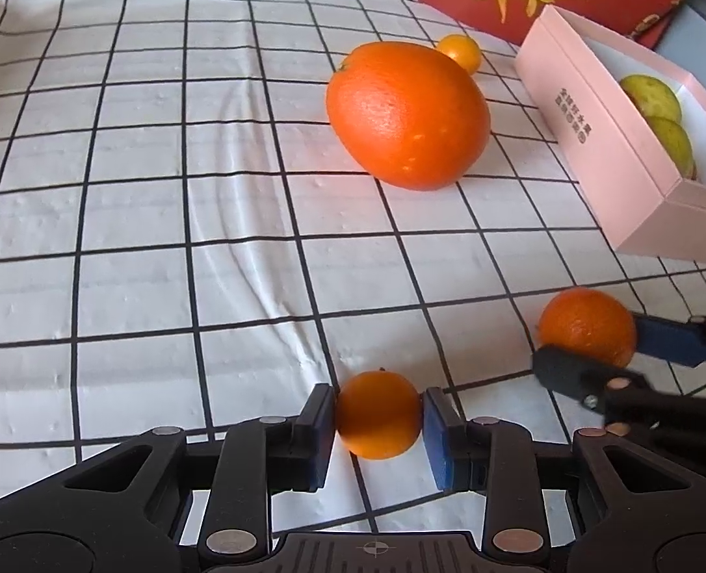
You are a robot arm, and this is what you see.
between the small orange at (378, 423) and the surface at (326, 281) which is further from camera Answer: surface at (326, 281)
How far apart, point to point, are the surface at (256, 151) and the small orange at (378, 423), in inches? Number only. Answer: 6.1
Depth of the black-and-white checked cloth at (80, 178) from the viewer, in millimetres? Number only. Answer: 198
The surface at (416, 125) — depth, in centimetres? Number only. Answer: 19.8
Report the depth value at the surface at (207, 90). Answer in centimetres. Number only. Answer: 25.2
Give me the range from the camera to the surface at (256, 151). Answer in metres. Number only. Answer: 0.235
